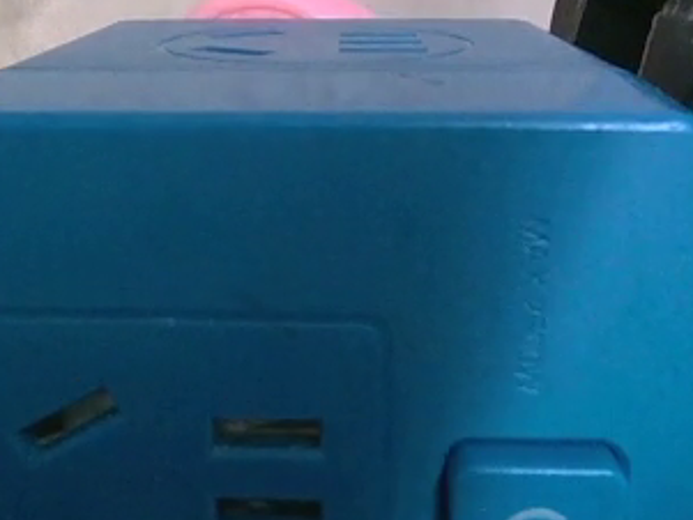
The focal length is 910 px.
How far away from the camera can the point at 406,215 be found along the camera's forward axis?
2.48 inches

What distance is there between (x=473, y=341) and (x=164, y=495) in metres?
0.03

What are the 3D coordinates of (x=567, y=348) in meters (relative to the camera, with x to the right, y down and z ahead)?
(0.016, 0.006, 0.066)

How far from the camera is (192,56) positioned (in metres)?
0.09

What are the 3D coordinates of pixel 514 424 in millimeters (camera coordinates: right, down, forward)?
(12, 12, 68)

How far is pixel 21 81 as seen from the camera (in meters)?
0.07

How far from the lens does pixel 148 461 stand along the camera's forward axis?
0.227ft

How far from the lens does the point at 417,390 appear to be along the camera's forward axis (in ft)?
0.22

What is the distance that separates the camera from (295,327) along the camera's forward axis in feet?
0.21

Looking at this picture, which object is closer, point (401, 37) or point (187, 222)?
point (187, 222)

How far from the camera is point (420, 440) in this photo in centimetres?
6.9

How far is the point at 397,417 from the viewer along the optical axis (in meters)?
0.07

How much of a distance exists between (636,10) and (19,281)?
0.392 feet

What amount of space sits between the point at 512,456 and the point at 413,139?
0.081 ft

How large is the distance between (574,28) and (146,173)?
0.11 m

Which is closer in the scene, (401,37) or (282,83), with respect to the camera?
(282,83)

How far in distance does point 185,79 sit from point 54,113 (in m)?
0.01

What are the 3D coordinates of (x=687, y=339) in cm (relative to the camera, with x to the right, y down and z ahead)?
(2.4, 0.5, 6.7)

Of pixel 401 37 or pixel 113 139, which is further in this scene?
pixel 401 37

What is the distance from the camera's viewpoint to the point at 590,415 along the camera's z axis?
6.8 centimetres
